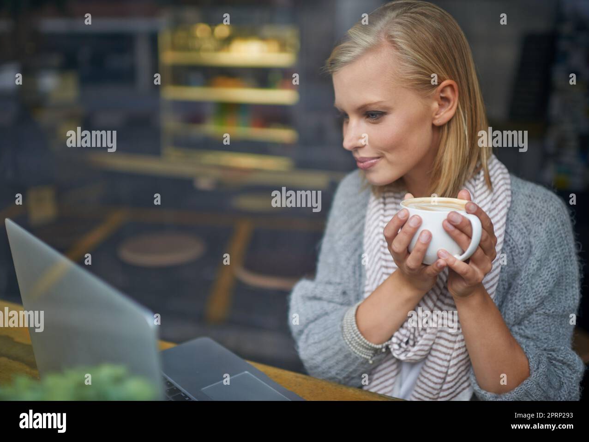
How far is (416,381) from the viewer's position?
3.49 ft

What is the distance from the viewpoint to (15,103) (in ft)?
12.9

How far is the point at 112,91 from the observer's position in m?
4.83

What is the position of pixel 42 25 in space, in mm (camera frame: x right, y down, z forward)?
(-1679, -1302, 3878)

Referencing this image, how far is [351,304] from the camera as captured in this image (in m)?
1.14

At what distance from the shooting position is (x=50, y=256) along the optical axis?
0.70m

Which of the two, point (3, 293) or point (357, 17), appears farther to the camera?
point (357, 17)

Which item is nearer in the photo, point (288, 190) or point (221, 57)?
point (288, 190)

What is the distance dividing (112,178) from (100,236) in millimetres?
1040

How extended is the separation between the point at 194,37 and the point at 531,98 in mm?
2723

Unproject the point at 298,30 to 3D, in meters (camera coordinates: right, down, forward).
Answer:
(0.03, -1.49, 4.56)

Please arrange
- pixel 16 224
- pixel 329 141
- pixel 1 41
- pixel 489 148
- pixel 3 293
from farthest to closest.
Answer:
pixel 329 141 > pixel 1 41 > pixel 3 293 > pixel 489 148 > pixel 16 224

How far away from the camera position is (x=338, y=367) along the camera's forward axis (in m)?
1.07

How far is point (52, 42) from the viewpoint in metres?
4.06

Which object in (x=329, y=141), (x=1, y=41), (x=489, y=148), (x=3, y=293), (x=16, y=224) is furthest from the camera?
(x=329, y=141)

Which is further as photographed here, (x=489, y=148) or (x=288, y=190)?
(x=288, y=190)

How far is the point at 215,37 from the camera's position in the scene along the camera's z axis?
4897 mm

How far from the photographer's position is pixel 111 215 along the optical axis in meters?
3.95

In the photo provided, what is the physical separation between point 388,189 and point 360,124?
0.20 metres

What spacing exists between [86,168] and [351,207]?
3.43m

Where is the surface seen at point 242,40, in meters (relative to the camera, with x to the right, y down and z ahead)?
(-0.43, -1.48, 4.80)

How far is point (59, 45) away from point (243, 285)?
7.41 ft

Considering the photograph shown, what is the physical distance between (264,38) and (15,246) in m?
4.20
